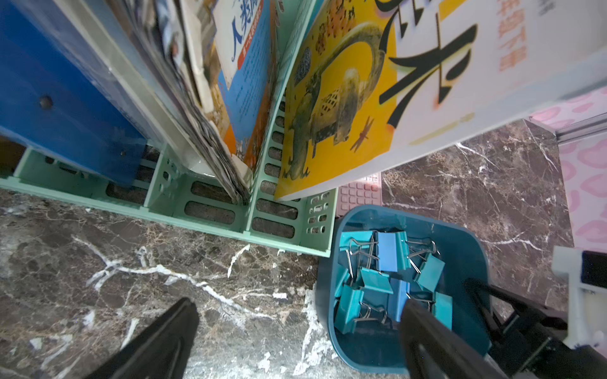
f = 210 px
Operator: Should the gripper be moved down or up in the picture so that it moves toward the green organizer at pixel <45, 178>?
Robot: up
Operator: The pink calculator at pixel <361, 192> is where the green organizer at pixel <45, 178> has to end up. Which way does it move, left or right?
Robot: right
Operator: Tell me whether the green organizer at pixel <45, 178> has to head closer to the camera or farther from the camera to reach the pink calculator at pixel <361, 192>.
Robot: farther
